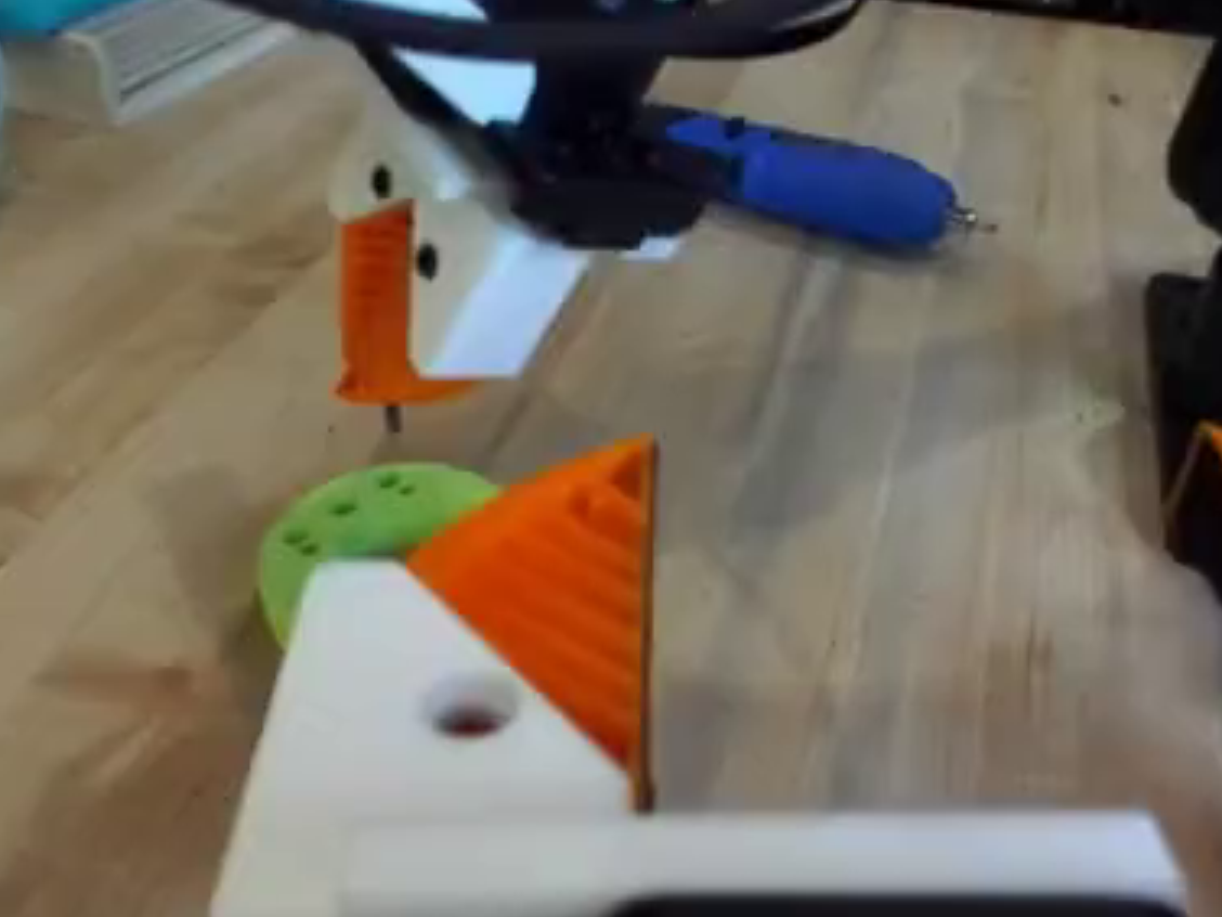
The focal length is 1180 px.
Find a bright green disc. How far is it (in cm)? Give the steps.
Position in the image: (375, 508)
Edges: (261, 594), (441, 466)
Span in the image = sqrt((441 - 261)^2 + (594 - 466)^2) = 221 px
Real span: about 7.4 cm
Distance = focal length * real span / span in the image = 1180 * 7.4 / 221 = 39.5 cm
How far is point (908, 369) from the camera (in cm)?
50.8
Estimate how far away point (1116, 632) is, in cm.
38.9
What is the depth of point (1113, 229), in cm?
62.0
